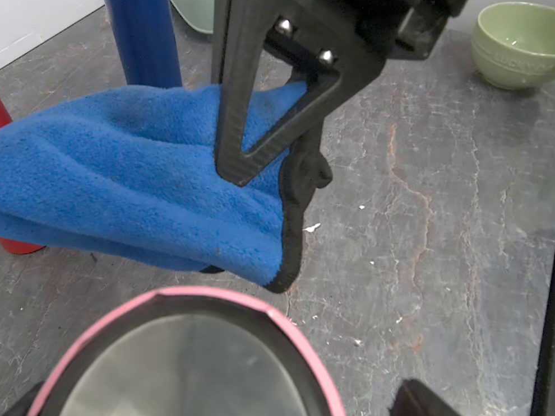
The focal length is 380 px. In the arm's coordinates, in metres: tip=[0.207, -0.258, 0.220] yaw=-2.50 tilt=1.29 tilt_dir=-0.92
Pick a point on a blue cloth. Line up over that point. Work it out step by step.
Blue cloth: at (100, 176)
Going straight down, the gripper lands at: (226, 396)
Error right in the picture ≈ -0.052 m
Error up in the picture ≈ 0.080 m
Picture right, in the arm's axes = (cos(yaw), sin(yaw)) = (cos(-2.50), sin(-2.50)) = (-0.801, -0.598)
Picture up, in the arm's axes = (-sin(yaw), cos(yaw)) = (0.598, -0.801)
Move = error right × picture right + error up × picture up = -0.052 × (-0.801, -0.598) + 0.080 × (0.598, -0.801) = (0.089, -0.033) m
Goal = tip + move = (0.207, -0.258) + (0.089, -0.033) = (0.296, -0.291) m
Distance to move = √(0.089² + (-0.033)²) = 0.095 m
Lined up before the move (within 0.02 m)? 0.095 ≥ 0.02, so no
